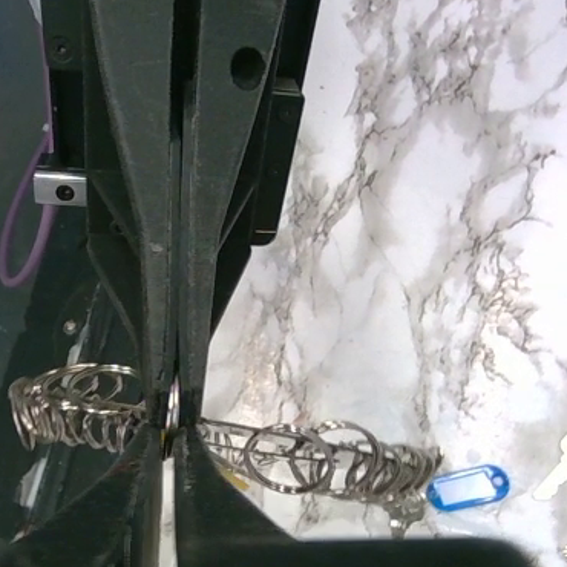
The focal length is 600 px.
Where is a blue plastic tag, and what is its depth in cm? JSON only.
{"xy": [466, 488], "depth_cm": 37.2}
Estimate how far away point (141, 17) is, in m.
0.132
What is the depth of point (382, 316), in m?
0.421
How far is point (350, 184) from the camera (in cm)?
45.6
